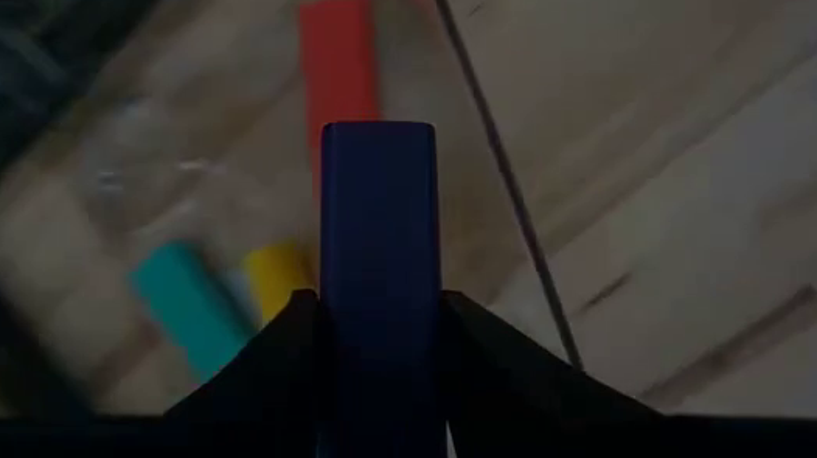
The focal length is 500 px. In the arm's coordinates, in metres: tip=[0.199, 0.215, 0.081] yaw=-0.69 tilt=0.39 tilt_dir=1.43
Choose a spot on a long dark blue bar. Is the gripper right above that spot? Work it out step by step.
Long dark blue bar: at (375, 260)
Going straight down, the gripper lands at: (387, 320)
Error right in the picture ≈ -0.001 m
Error up in the picture ≈ 0.014 m
Picture right, in the arm's axes = (cos(yaw), sin(yaw)) = (cos(-0.69), sin(-0.69)) = (0.771, -0.637)
Picture up, in the arm's axes = (-sin(yaw), cos(yaw)) = (0.637, 0.771)
Move = error right × picture right + error up × picture up = -0.001 × (0.771, -0.637) + 0.014 × (0.637, 0.771) = (0.008, 0.011) m
Target = tip + move = (0.199, 0.215) + (0.008, 0.011) = (0.207, 0.226) m
Distance to move = √(0.008² + 0.011²) = 0.014 m
Lined up (within 0.02 m)? 0.014 < 0.02, so yes
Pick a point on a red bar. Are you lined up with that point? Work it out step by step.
Red bar: at (340, 56)
Going straight down, the gripper lands at: (387, 320)
Error right in the picture ≈ -0.024 m
Error up in the picture ≈ 0.080 m
Picture right, in the arm's axes = (cos(yaw), sin(yaw)) = (cos(-0.69), sin(-0.69)) = (0.771, -0.637)
Picture up, in the arm's axes = (-sin(yaw), cos(yaw)) = (0.637, 0.771)
Move = error right × picture right + error up × picture up = -0.024 × (0.771, -0.637) + 0.080 × (0.637, 0.771) = (0.032, 0.077) m
Target = tip + move = (0.199, 0.215) + (0.032, 0.077) = (0.231, 0.292) m
Distance to move = √(0.032² + 0.077²) = 0.083 m
Lined up (within 0.02 m)? 0.083 ≥ 0.02, so no
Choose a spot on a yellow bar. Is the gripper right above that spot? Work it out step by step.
Yellow bar: at (278, 278)
Going straight down, the gripper lands at: (387, 320)
Error right in the picture ≈ -0.048 m
Error up in the picture ≈ 0.002 m
Picture right, in the arm's axes = (cos(yaw), sin(yaw)) = (cos(-0.69), sin(-0.69)) = (0.771, -0.637)
Picture up, in the arm's axes = (-sin(yaw), cos(yaw)) = (0.637, 0.771)
Move = error right × picture right + error up × picture up = -0.048 × (0.771, -0.637) + 0.002 × (0.637, 0.771) = (-0.036, 0.032) m
Target = tip + move = (0.199, 0.215) + (-0.036, 0.032) = (0.163, 0.247) m
Distance to move = √((-0.036)² + 0.032²) = 0.048 m
Lined up (within 0.02 m)? 0.048 ≥ 0.02, so no
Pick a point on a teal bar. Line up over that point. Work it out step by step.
Teal bar: at (185, 306)
Going straight down, the gripper lands at: (387, 320)
Error right in the picture ≈ -0.089 m
Error up in the picture ≈ -0.011 m (measured parallel to the ground, though from here the point appears above the landing spot)
Picture right, in the arm's axes = (cos(yaw), sin(yaw)) = (cos(-0.69), sin(-0.69)) = (0.771, -0.637)
Picture up, in the arm's axes = (-sin(yaw), cos(yaw)) = (0.637, 0.771)
Move = error right × picture right + error up × picture up = -0.089 × (0.771, -0.637) + (-0.011) × (0.637, 0.771) = (-0.076, 0.048) m
Target = tip + move = (0.199, 0.215) + (-0.076, 0.048) = (0.123, 0.263) m
Distance to move = √((-0.076)² + 0.048²) = 0.090 m
Already lined up (within 0.02 m)? 0.090 ≥ 0.02, so no
